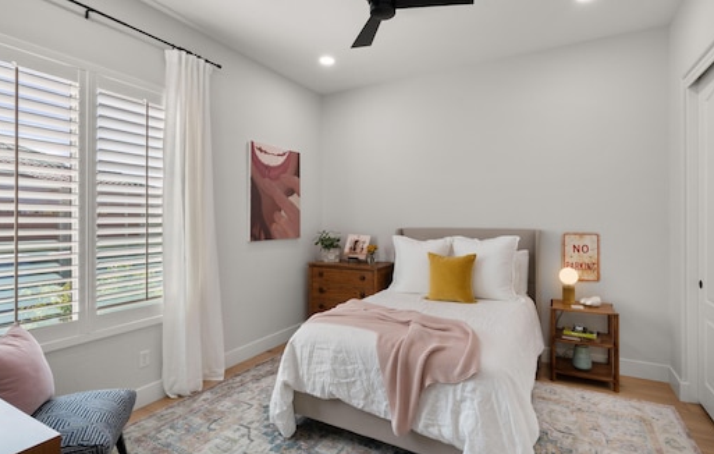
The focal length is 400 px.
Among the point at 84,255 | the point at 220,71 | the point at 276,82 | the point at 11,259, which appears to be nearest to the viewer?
the point at 11,259

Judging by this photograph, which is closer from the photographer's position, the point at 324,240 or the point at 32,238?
the point at 32,238

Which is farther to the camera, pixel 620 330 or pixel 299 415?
pixel 620 330

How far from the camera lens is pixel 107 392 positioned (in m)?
1.93

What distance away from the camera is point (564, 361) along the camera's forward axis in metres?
3.58

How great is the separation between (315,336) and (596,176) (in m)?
2.79

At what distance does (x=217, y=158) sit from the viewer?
10.9 feet

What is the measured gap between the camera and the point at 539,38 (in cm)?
341

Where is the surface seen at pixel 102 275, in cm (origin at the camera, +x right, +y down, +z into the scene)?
(-166, 31, 246)

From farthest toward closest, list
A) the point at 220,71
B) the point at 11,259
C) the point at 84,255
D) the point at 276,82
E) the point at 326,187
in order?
the point at 326,187 → the point at 276,82 → the point at 220,71 → the point at 84,255 → the point at 11,259

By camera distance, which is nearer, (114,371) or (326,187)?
(114,371)

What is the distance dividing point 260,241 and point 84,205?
5.56 ft

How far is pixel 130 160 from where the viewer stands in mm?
2605

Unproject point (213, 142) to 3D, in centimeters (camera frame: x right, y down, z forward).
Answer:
(-123, -72, 328)

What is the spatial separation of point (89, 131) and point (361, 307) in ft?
6.96

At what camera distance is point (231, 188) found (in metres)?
3.51

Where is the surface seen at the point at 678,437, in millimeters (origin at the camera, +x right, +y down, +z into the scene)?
(1864, 1227, 2485)

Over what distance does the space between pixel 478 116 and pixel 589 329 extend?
7.00 feet

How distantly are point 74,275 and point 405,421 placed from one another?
2094 millimetres

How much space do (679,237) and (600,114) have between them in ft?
3.77

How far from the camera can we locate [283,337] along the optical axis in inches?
165

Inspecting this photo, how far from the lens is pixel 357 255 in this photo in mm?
4344

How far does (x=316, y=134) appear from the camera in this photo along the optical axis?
4.68 metres
